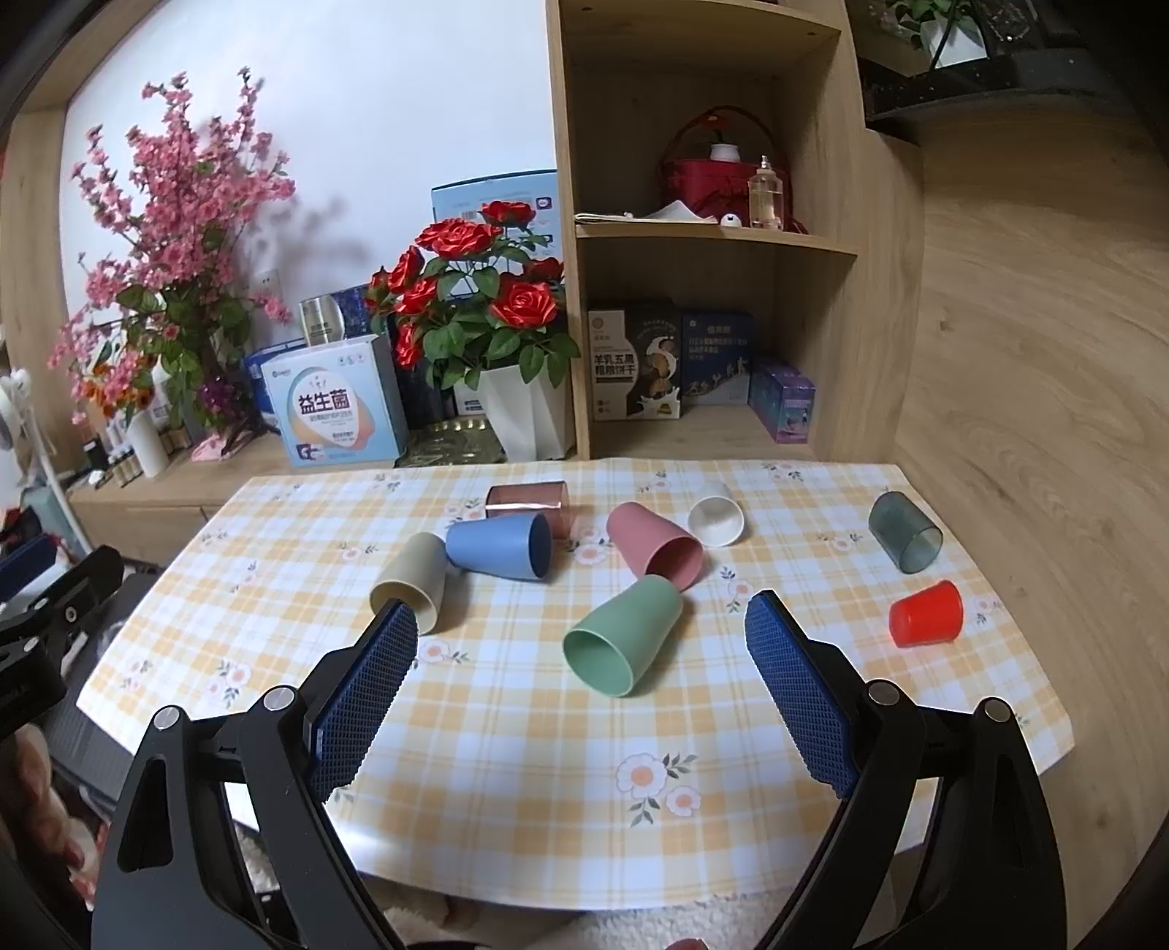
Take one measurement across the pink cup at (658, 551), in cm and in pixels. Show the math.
Actual size ≈ 11.7 cm
Opposite edges: (607, 523), (699, 575)
Apparent size = √((699 − 607)² + (575 − 523)²) = 106 px
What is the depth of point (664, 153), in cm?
67.0
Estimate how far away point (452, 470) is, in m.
0.719
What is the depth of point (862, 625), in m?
0.388
